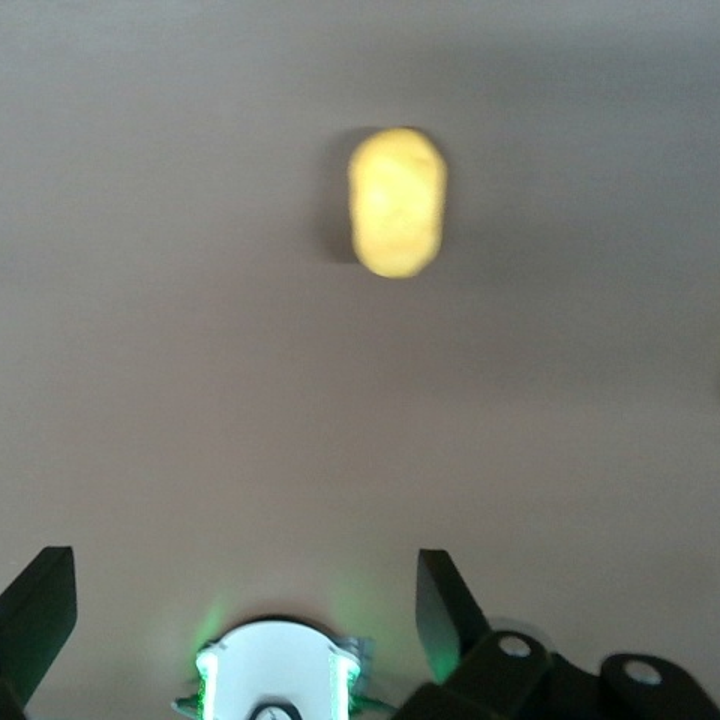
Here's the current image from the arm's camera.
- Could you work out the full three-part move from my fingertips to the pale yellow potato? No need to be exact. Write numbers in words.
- Seven centimetres to the right / sixteen centimetres up / eighteen centimetres forward.
